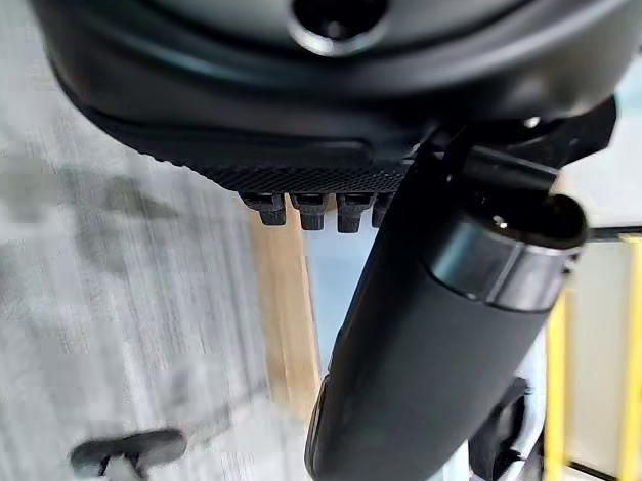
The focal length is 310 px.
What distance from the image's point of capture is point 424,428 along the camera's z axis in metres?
0.065

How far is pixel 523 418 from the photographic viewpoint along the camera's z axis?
609mm

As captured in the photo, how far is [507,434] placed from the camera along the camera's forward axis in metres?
0.520

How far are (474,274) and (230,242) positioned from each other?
2.246ft

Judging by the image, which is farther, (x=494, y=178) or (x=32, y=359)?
(x=32, y=359)

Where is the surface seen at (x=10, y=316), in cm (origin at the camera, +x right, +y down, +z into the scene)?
(-46.1, 11.4, 47.8)

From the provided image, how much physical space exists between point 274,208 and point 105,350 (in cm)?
55.7

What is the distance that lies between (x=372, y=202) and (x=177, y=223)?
563mm

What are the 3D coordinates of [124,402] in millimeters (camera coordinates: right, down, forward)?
(-352, 293, 568)

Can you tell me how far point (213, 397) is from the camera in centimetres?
67.2

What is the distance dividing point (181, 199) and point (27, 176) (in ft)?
0.726

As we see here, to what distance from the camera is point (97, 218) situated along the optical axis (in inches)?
21.61

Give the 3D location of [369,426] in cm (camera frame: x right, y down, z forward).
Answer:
(1.1, 4.2, 6.8)

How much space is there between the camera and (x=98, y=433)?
1.778 feet

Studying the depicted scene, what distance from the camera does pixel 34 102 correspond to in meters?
0.496

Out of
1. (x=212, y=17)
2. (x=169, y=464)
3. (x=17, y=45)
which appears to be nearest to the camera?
(x=212, y=17)

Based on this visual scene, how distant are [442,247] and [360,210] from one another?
115 mm

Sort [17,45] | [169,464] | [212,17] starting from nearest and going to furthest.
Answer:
1. [212,17]
2. [17,45]
3. [169,464]

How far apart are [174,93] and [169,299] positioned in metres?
0.640

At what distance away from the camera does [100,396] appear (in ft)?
1.789

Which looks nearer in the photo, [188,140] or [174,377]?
[188,140]

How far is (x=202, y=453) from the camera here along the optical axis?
65.4 cm

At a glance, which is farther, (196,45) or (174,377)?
(174,377)
